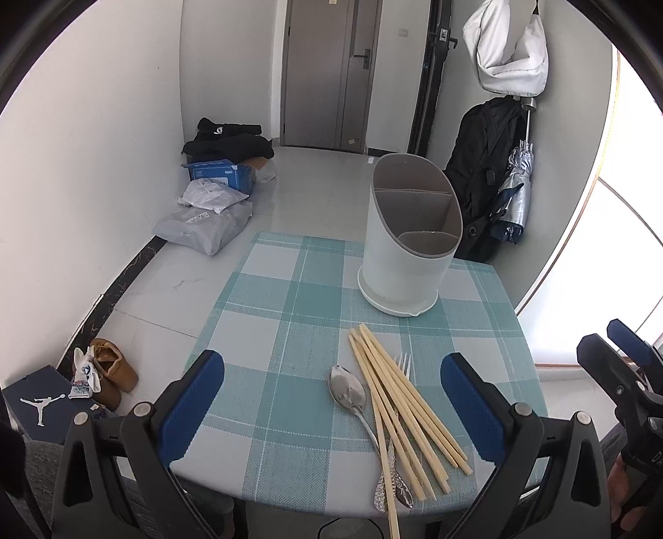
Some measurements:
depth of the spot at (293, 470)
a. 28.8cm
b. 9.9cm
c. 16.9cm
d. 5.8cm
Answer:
c
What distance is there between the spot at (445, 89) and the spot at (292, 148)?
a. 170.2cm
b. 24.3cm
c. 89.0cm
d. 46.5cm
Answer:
a
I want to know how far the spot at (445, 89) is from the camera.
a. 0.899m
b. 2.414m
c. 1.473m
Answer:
a
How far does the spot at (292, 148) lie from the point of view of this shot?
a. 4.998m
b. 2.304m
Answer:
b
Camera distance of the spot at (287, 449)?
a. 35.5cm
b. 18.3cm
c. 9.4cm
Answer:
b
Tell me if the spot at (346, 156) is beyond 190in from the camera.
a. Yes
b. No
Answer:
b
